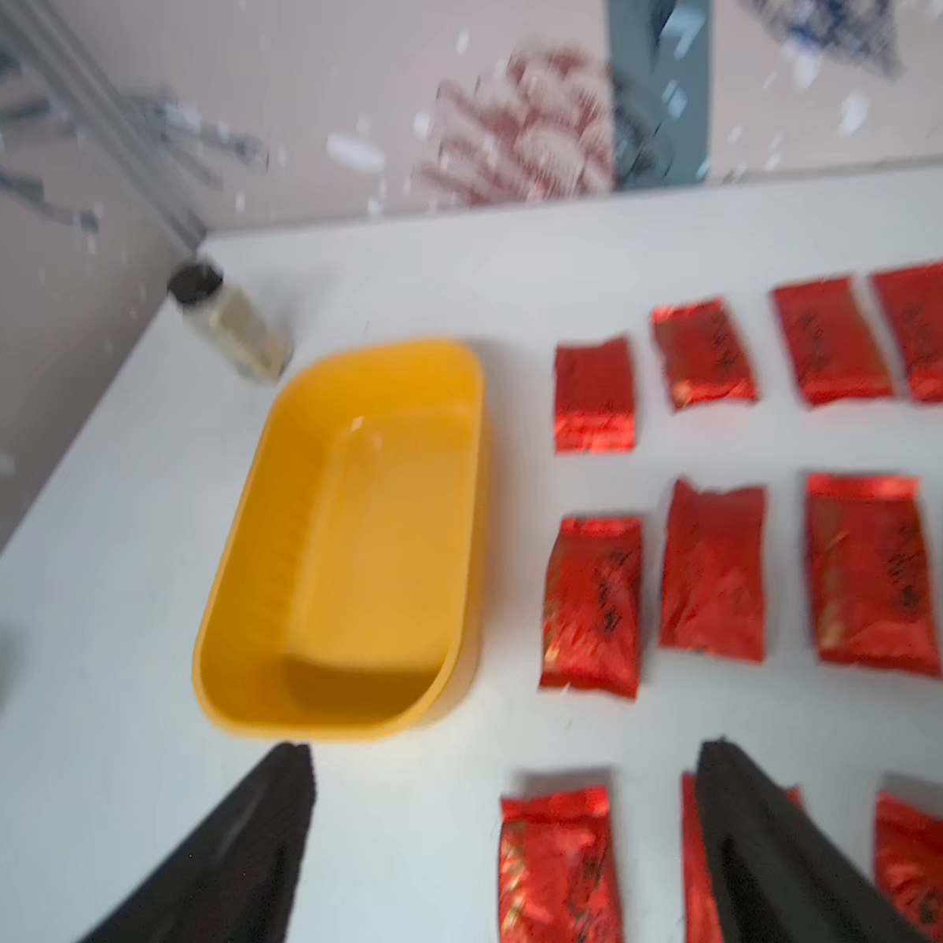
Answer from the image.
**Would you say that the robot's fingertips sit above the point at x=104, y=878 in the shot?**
Yes.

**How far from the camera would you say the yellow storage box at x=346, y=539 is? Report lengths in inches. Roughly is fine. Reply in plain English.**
The camera is separated from the yellow storage box by 15 in.

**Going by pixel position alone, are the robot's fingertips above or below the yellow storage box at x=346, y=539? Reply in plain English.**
The robot's fingertips appear below the yellow storage box at x=346, y=539 in the photo.

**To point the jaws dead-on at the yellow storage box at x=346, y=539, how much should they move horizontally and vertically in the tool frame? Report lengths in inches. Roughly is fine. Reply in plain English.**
To center the yellow storage box at x=346, y=539 on the tool axis, the gripper moves 5 in left and 5 in down.

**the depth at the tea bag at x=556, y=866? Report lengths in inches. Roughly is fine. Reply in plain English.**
The tea bag is at a depth of 10 in.

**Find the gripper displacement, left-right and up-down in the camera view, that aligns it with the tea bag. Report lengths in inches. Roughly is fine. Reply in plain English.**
The gripper is lined up with the tea bag once it moves 1 in right and 7 in down.

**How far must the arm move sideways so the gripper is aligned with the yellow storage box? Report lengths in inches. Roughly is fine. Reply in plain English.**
Taken left-right from the claw, the yellow storage box is located 5 in left.

